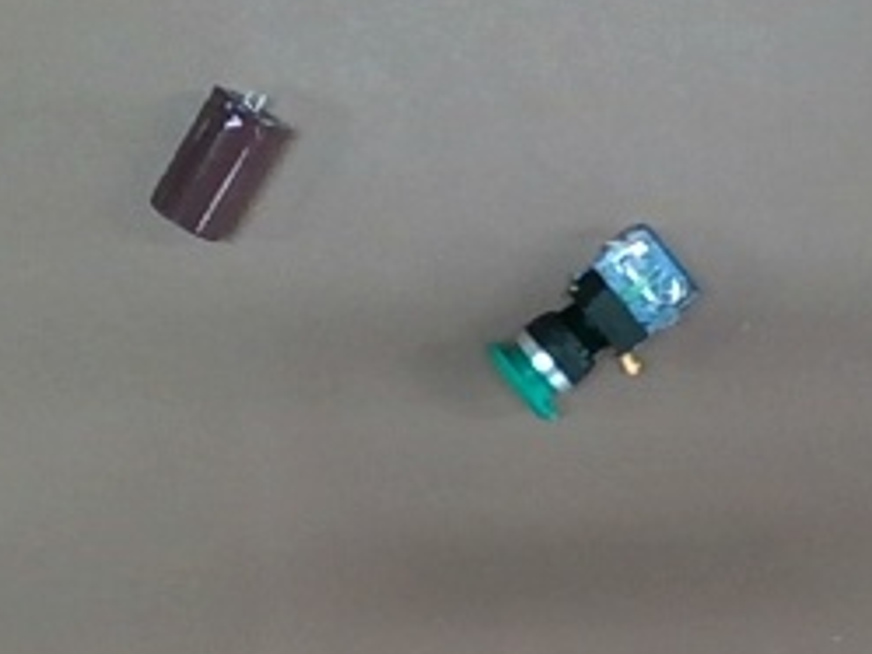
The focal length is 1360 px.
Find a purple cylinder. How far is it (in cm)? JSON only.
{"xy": [236, 138], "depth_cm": 49.5}
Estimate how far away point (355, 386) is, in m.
0.538
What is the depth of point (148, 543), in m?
0.555
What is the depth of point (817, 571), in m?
0.553
